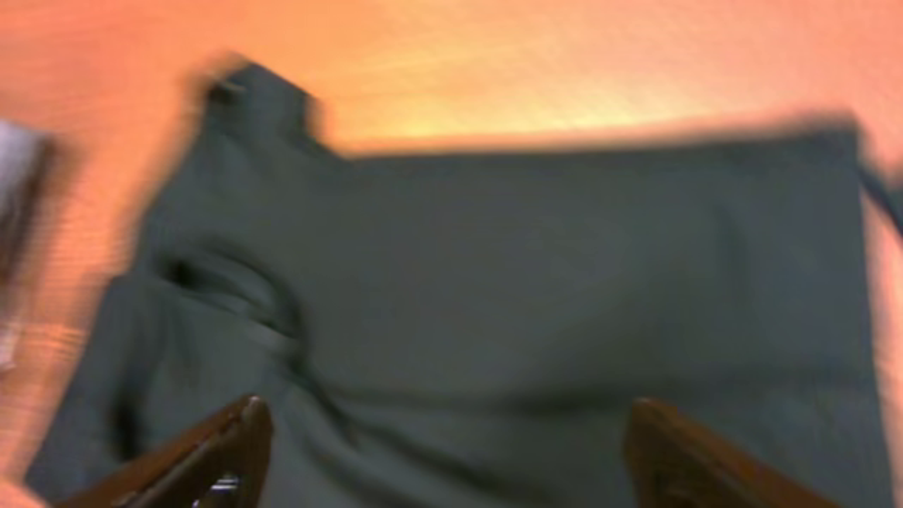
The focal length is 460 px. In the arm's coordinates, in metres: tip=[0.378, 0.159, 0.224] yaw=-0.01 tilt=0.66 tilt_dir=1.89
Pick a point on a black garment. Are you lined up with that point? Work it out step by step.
Black garment: pixel (449, 301)
Spot straight below the gripper: (528, 365)
Error right in the picture ≈ -0.057 m
Error up in the picture ≈ 0.045 m
Picture right, in the arm's axes = (cos(yaw), sin(yaw)) = (cos(-0.01), sin(-0.01)) = (1.000, -0.010)
Picture up, in the arm's axes = (-sin(yaw), cos(yaw)) = (0.010, 1.000)
Move = error right × picture right + error up × picture up = -0.057 × (1.000, -0.010) + 0.045 × (0.010, 1.000) = (-0.057, 0.046) m
Target = tip + move = (0.378, 0.159) + (-0.057, 0.046) = (0.321, 0.205) m
Distance to move = √((-0.057)² + 0.046²) = 0.073 m
Lined up (within 0.02 m)? 0.073 ≥ 0.02, so no
